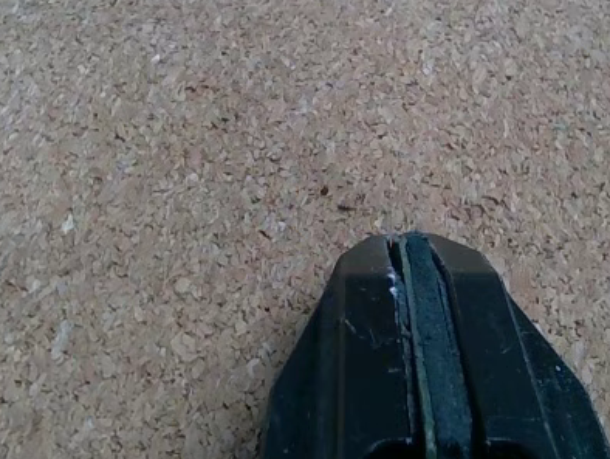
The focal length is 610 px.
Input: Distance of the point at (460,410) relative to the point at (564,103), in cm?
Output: 8.0 cm.
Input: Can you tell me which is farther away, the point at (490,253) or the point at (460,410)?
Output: The point at (490,253).
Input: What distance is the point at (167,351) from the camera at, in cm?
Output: 10.4 cm.
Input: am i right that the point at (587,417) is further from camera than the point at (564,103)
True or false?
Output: False.
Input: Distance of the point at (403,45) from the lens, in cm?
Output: 12.6 cm.
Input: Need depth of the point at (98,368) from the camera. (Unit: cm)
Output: 10.3 cm.
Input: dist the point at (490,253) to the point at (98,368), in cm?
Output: 6.9 cm.
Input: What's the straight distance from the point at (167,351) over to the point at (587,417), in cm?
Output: 6.6 cm.
